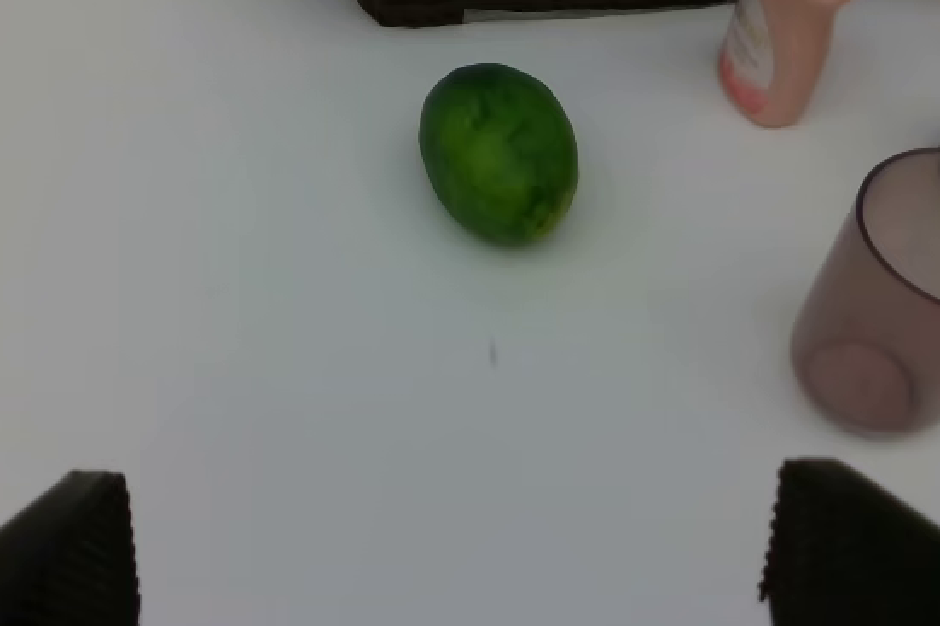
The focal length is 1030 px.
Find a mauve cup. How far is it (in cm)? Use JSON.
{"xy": [877, 326], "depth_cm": 34.7}
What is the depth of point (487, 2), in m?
0.522
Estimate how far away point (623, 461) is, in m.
0.394
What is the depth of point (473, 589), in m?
0.364
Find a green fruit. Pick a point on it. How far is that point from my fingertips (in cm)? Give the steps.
Where the fingertips would meet: pixel (450, 498), depth ≈ 12.4 cm
Green fruit: pixel (499, 142), depth ≈ 42.2 cm
Forward = object depth − fingertip depth = 42.2 − 12.4 = 29.8 cm
Right of the fingertips ≈ 2.8 cm
Down from the fingertips ≈ -7.3 cm
Distance = √(forward² + right² + down²) = √(29.8² + 2.8² + (-7.3)²) = 30.8 cm
